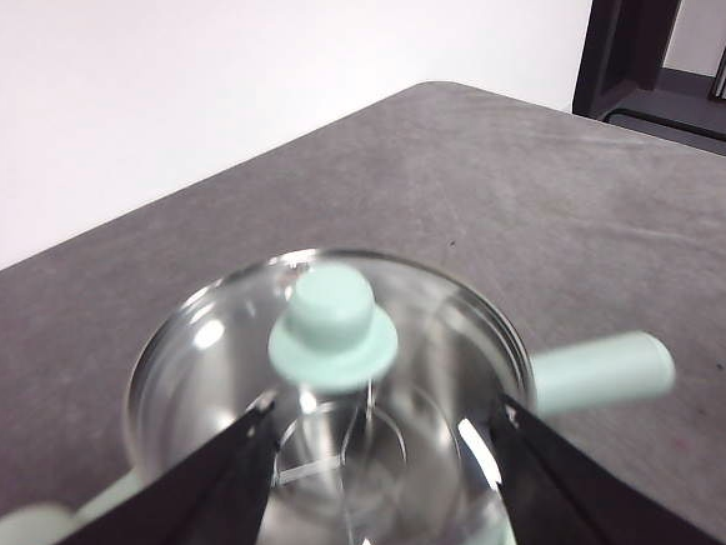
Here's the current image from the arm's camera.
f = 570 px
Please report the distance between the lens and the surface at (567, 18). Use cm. It's about 121.1 centimetres away.
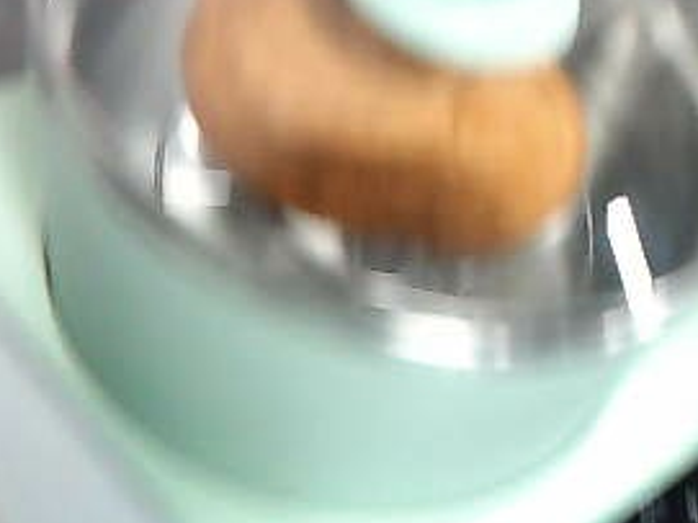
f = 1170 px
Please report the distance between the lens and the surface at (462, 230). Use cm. It's about 26.5 centimetres away.
